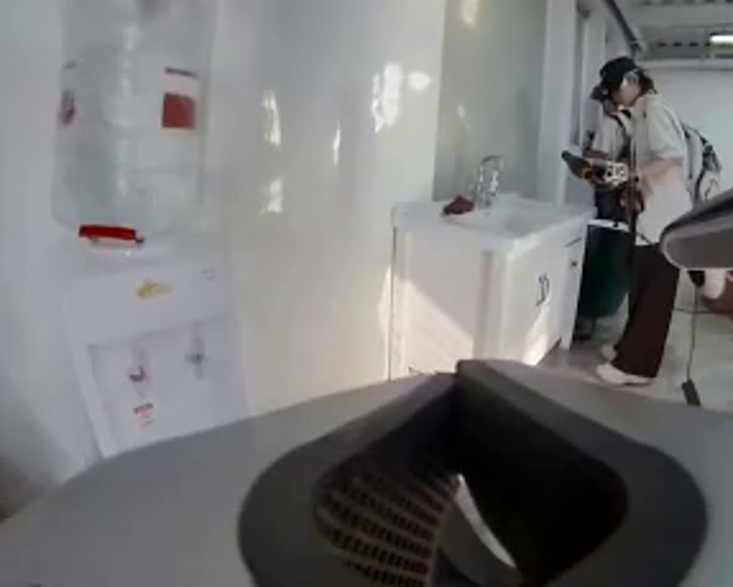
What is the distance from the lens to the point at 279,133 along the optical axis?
0.976 metres

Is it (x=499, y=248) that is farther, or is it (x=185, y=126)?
(x=499, y=248)

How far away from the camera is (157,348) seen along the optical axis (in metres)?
0.653

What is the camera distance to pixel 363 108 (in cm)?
114.0

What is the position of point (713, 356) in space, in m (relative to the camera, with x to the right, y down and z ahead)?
(1.999, 0.518, 1.799)

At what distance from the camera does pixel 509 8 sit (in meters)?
1.815

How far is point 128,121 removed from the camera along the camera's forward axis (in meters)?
0.531

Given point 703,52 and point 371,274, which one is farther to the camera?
point 703,52

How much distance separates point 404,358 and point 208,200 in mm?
945

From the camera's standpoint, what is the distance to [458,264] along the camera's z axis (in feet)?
4.128

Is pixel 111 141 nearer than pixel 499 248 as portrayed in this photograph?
Yes

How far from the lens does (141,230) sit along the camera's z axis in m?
0.627

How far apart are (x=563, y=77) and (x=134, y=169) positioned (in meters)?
2.941

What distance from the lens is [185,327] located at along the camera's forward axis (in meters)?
0.677

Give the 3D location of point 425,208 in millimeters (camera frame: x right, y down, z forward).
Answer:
(229, -333, 1481)

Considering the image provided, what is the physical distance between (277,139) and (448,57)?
1.093 m

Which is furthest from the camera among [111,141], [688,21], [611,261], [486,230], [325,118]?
[688,21]

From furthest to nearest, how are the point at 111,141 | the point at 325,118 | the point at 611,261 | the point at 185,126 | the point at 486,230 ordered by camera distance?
1. the point at 611,261
2. the point at 486,230
3. the point at 325,118
4. the point at 185,126
5. the point at 111,141

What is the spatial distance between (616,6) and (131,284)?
14.060 ft

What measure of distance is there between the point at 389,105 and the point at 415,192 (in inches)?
14.21

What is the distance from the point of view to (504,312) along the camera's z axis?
123.3cm

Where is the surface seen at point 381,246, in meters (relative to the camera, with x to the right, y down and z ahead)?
(0.053, -0.168, 1.395)

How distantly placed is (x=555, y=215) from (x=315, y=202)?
1.083 m
